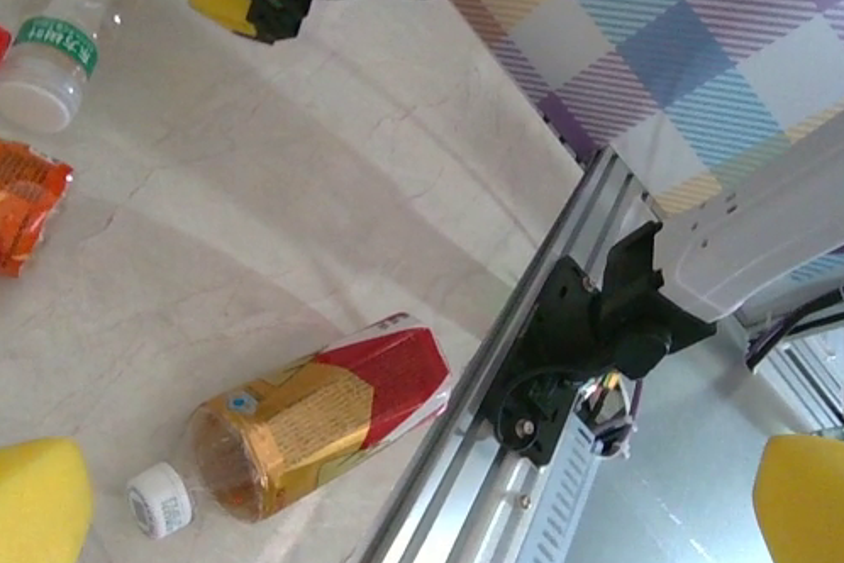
Sliding the white cap located at (160, 497) straight sideways out of the frame, which way is the shorter trip, left or right? left
Where would you grab the white cap located at (160, 497), its left or right side, to pull it in toward the middle of the image? right
